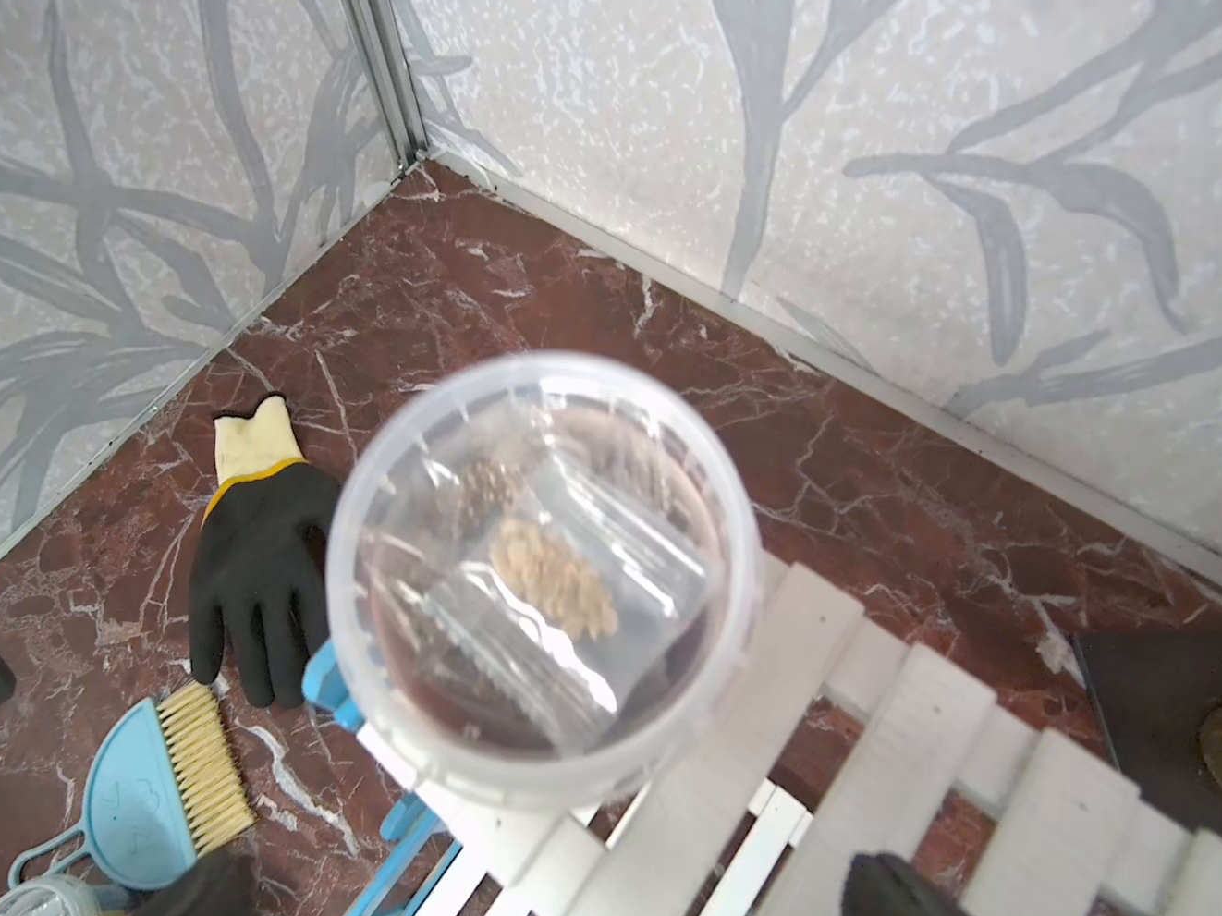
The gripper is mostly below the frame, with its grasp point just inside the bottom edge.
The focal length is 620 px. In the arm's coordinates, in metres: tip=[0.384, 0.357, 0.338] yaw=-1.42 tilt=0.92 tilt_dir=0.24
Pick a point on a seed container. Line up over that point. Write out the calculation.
Seed container: at (539, 579)
Going straight down, the gripper lands at: (576, 867)
Error right in the picture: about 0.000 m
Error up in the picture: about 0.039 m
Picture right, in the arm's axes = (cos(yaw), sin(yaw)) = (cos(-1.42), sin(-1.42)) = (0.150, -0.989)
Picture up, in the arm's axes = (-sin(yaw), cos(yaw)) = (0.989, 0.150)
Move = error right * picture right + error up * picture up = 0.000 * (0.150, -0.989) + 0.039 * (0.989, 0.150) = (0.039, 0.006) m
Goal = tip + move = (0.384, 0.357) + (0.039, 0.006) = (0.423, 0.363) m
Distance to move = sqrt(0.039^2 + 0.006^2) = 0.039 m
Lined up to begin with (within 0.02 m)? 0.039 >= 0.02, so no
